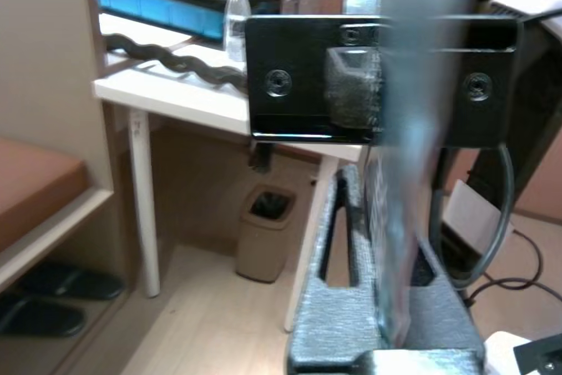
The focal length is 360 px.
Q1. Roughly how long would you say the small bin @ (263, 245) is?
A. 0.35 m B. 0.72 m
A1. A

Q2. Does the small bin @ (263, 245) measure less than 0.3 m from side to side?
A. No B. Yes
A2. B

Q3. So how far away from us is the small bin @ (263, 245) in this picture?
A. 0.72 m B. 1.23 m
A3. B

